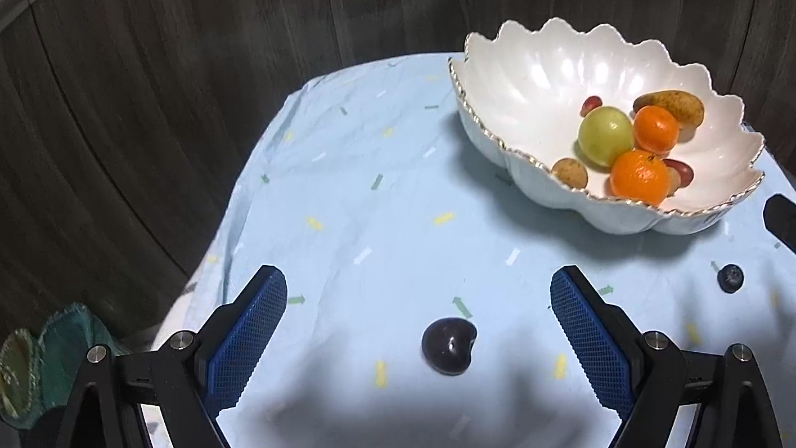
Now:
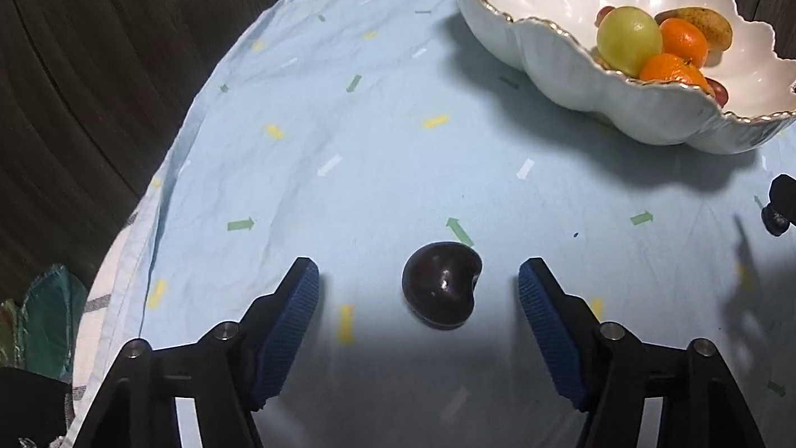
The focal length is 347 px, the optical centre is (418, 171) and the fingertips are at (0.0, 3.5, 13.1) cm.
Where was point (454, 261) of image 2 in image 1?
[457, 330]
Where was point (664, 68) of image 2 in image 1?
[630, 166]
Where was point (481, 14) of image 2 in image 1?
[479, 134]
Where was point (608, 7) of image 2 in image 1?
[594, 97]
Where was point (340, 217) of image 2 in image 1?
[373, 297]
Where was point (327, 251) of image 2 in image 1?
[364, 322]
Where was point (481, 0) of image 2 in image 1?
[479, 126]
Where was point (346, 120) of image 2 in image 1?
[373, 215]
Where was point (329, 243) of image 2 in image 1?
[365, 316]
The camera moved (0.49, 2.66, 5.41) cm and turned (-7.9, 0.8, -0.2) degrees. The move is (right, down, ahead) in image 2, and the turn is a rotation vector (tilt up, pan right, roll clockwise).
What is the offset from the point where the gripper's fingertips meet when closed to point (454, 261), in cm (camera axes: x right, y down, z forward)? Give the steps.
In image 1: (457, 330)
Lens distortion: too large to triangulate
Estimated depth: about 11.4 cm
Right of the camera = (x - centre x) * depth / focal length = (454 - 418) * 11.4 / 347 = 1.2 cm
Down from the camera = (y - centre y) * depth / focal length = (261 - 171) * 11.4 / 347 = 3.0 cm
Offset = (right, down, depth) - fingertips = (1.2, 3.0, 11.4) - (0.0, 3.5, 13.1) = (1.2, -0.5, -1.7) cm
Between the fingers? yes
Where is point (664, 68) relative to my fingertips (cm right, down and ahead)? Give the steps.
In image 1: (630, 166)
Lens distortion: too large to triangulate
Estimated depth: about 15.5 cm
Right of the camera: about 14.1 cm
Down from the camera: about -5.9 cm
Offset = (right, down, depth) - fingertips = (14.1, -5.9, 15.5) - (0.0, 3.5, 13.1) = (14.1, -9.4, 2.4) cm
Between the fingers? no
